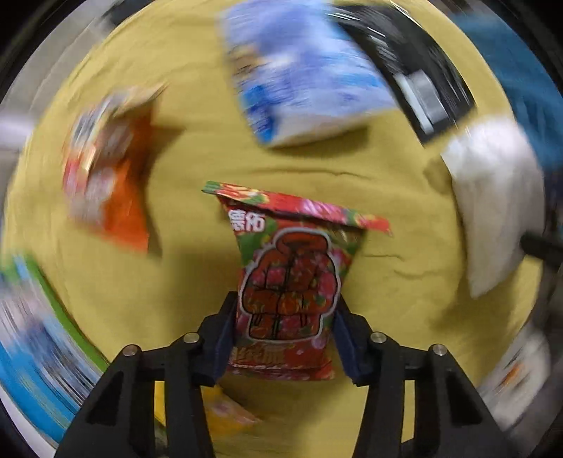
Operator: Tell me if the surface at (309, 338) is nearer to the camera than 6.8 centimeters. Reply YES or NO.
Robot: NO
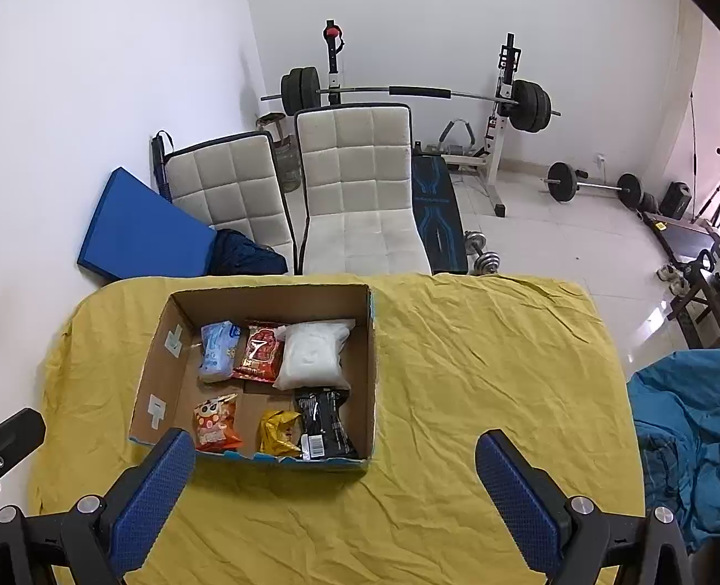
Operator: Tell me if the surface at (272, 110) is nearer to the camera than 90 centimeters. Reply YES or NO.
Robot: NO
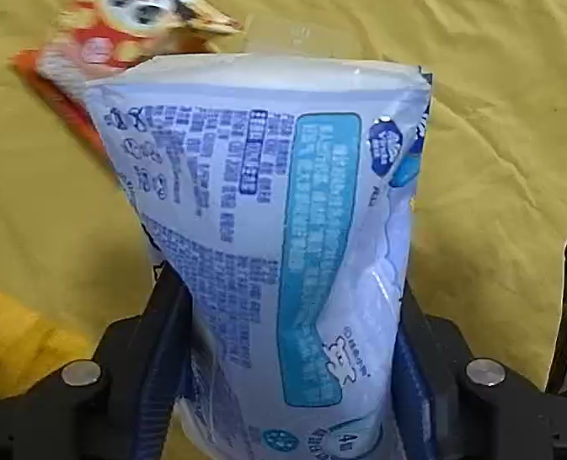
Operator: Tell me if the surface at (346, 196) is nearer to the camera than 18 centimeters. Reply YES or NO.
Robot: YES
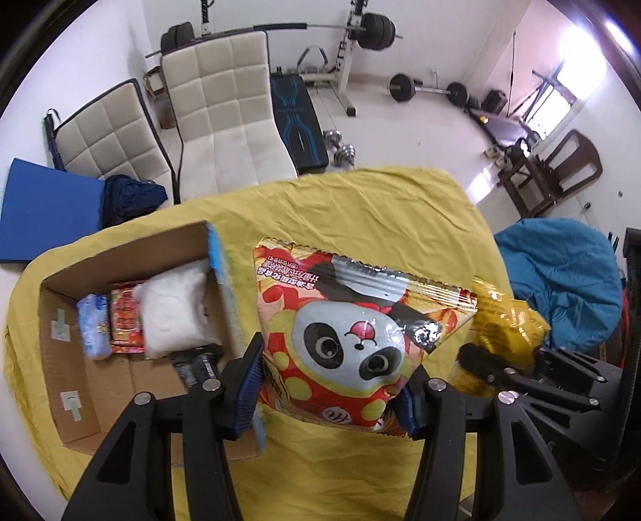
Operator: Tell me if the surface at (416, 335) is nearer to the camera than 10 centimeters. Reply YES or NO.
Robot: YES
